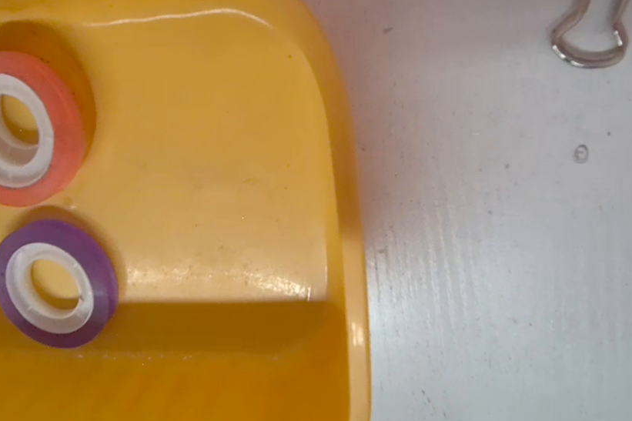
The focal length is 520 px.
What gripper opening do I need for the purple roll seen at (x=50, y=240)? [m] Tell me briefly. Measured across, the purple roll seen at (x=50, y=240) comes to 0.053 meters.
